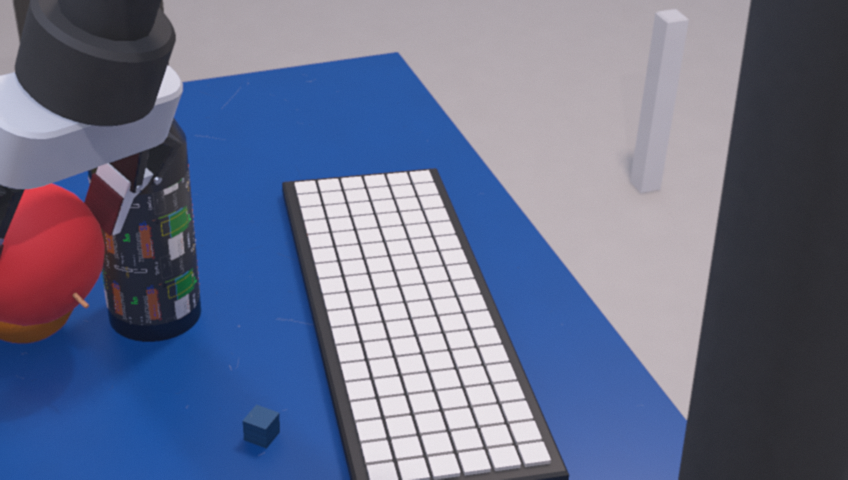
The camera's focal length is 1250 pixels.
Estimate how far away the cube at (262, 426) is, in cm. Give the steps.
Actual size ≈ 2.4 cm
Edge pixels: (243, 420), (278, 432)
Size in the image = sqrt((278 - 243)^2 + (432 - 420)^2) = 37 px
Depth = focal length * actual size / size in the image = 1250 * 2.4 / 37 = 81.1 cm
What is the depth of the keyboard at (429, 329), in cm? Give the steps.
Actual size ≈ 13.2 cm
Edge pixels: (321, 355), (499, 313)
Size in the image = sqrt((499 - 321)^2 + (355 - 313)^2) = 183 px
Depth = focal length * actual size / size in the image = 1250 * 13.2 / 183 = 90.2 cm
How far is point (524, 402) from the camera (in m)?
0.808
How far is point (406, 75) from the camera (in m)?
1.209
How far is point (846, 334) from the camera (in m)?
0.295
